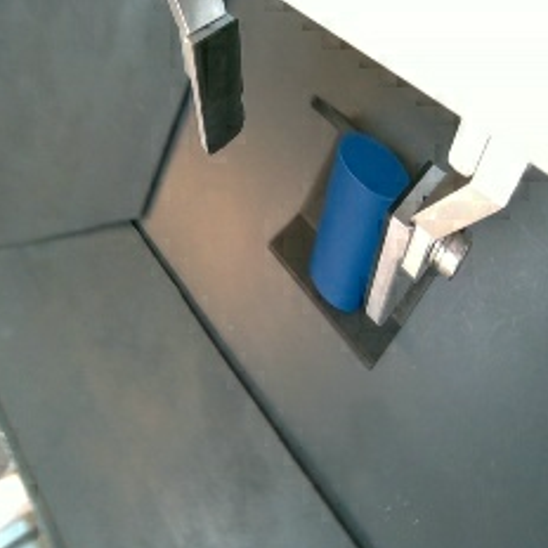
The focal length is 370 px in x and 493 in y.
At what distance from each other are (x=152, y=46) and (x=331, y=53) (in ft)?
0.615

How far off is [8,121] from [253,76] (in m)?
0.271

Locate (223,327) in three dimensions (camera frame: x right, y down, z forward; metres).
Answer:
(-0.057, 0.045, 0.412)

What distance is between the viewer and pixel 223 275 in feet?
1.332

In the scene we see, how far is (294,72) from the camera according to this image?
0.343 m

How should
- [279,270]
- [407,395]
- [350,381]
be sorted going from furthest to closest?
[279,270] → [350,381] → [407,395]

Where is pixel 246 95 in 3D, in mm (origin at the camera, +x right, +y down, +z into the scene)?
(-27, -135, 370)

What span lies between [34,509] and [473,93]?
44.0 cm

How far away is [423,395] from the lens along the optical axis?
1.008 feet

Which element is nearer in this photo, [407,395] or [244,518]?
[407,395]

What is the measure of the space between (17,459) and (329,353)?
32.1cm

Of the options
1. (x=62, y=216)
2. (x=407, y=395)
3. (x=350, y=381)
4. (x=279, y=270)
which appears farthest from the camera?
(x=62, y=216)

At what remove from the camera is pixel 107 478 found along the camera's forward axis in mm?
360

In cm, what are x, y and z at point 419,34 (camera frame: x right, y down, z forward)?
(2.6, -3.2, 6.5)

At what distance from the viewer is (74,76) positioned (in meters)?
0.385

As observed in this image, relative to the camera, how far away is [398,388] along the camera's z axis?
318 millimetres

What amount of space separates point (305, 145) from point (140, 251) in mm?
233

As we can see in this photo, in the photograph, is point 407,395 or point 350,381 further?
point 350,381

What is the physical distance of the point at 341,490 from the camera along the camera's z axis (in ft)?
1.161

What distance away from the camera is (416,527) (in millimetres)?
319

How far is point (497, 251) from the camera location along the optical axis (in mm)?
273

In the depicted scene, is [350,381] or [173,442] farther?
[173,442]

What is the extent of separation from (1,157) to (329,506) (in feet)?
1.487
